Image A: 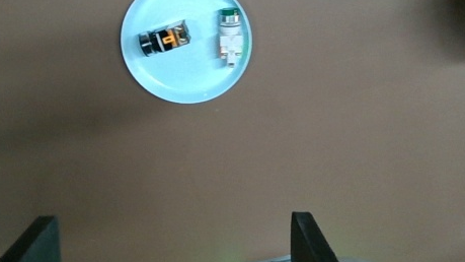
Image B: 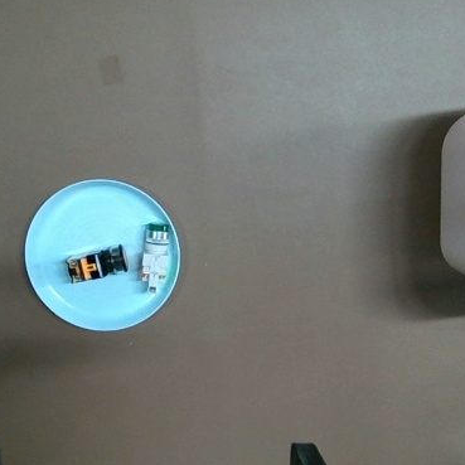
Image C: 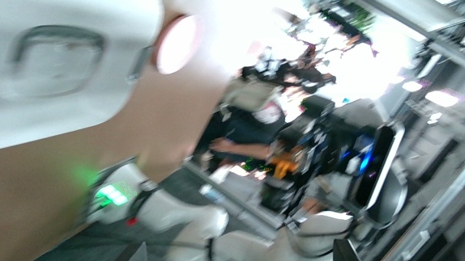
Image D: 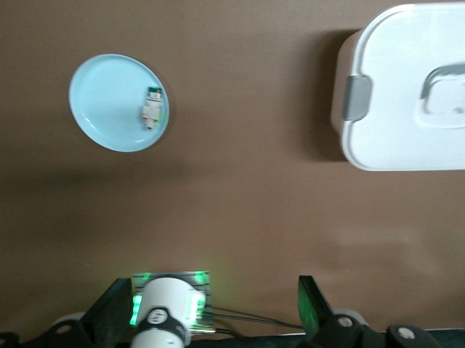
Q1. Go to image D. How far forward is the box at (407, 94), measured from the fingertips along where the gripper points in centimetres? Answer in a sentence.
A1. In the gripper's forward direction, the gap from the tips to the box at (407, 94) measures 26.0 cm.

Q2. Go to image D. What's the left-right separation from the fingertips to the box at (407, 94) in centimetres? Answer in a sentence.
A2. The lateral shift required before the jaws line up with the box at (407, 94) is 26.2 cm to the right.

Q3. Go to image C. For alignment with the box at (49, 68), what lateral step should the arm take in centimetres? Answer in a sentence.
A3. In the left-right direction, the box at (49, 68) is displaced from the claw by 24.5 cm to the left.

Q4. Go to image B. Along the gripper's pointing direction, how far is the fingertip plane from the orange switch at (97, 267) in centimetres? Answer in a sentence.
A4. Depth-wise, along the approach, the orange switch at (97, 267) lies in front of the fingers by 41.0 cm.

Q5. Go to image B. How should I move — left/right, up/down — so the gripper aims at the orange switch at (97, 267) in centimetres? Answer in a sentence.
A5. The in-plane displacement between the gripper axis and the orange switch at (97, 267) amounts to 8.7 cm to the left and 3.0 cm up.

